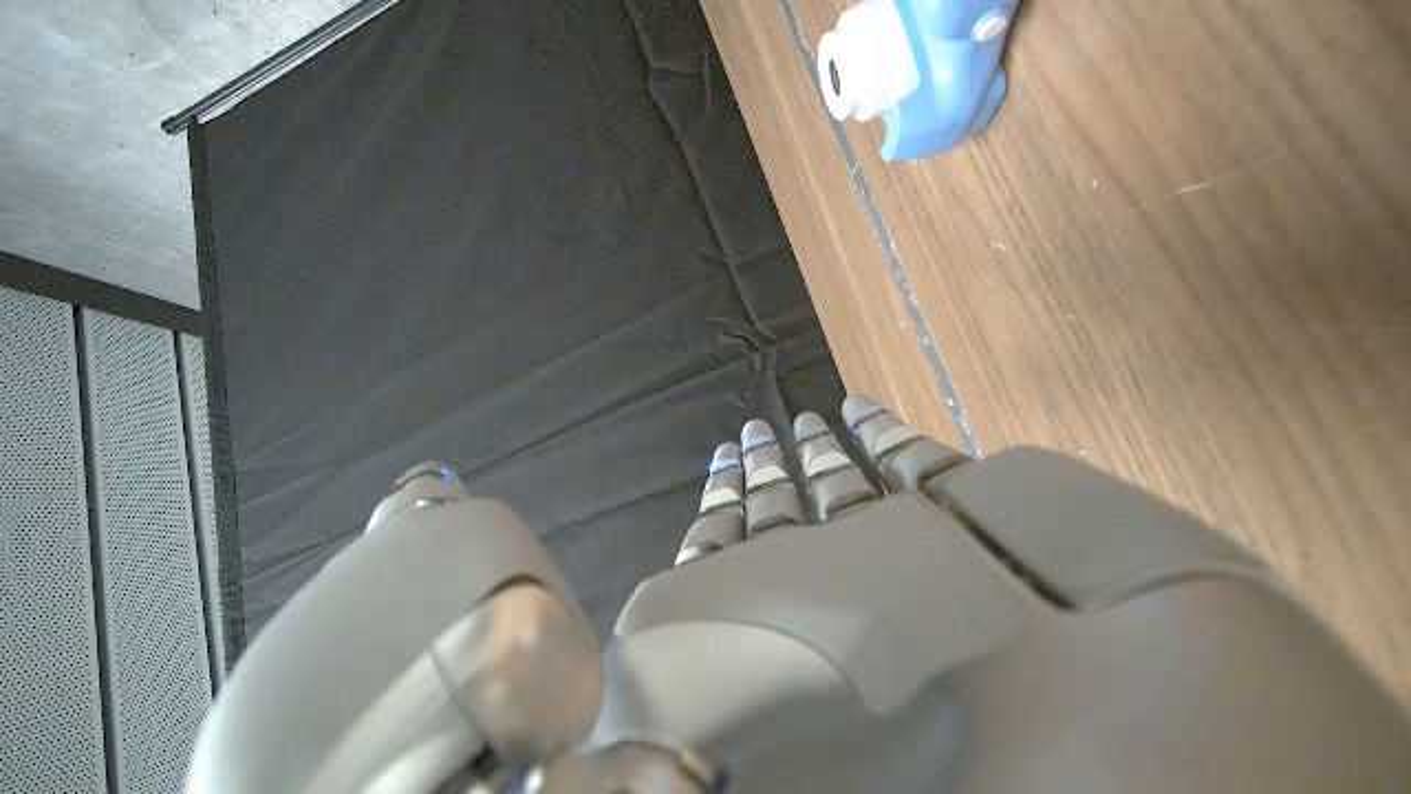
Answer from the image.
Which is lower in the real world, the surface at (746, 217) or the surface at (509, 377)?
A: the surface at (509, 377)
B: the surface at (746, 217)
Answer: B
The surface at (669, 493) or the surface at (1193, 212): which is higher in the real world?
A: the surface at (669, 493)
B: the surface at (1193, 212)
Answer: A
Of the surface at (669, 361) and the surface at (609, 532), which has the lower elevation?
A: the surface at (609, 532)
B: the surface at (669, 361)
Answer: B
